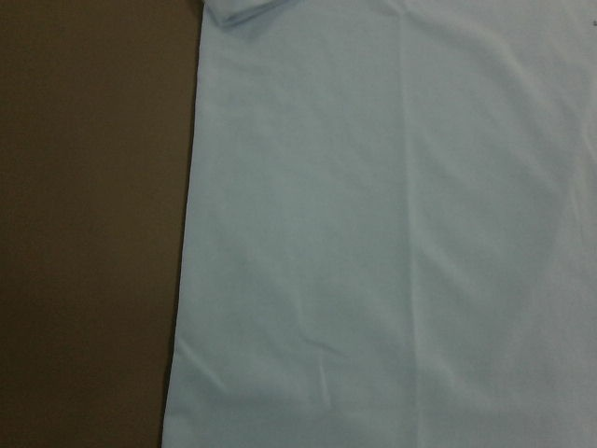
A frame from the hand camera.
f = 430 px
Prompt: Tell me the distance from the camera to the spot at x=306, y=269. Tell me briefly.
Response: Looks like 10.0 inches.

Prompt: The spot at x=452, y=268 nearer to the lens than the spot at x=71, y=91? Yes or no?
Response: no

Prompt: In this photo, does the spot at x=221, y=101 lie less than 6 inches from the point the shot was taken from? Yes or no?
Response: no

Prompt: Based on this photo, what's the distance between the spot at x=298, y=117 and the spot at x=221, y=101? Tell me briefly.
Response: Looks like 1.9 inches.

Prompt: How far is it from the spot at x=71, y=91 over to the spot at x=306, y=269? Tell me briefly.
Response: About 6.3 inches, straight-line.

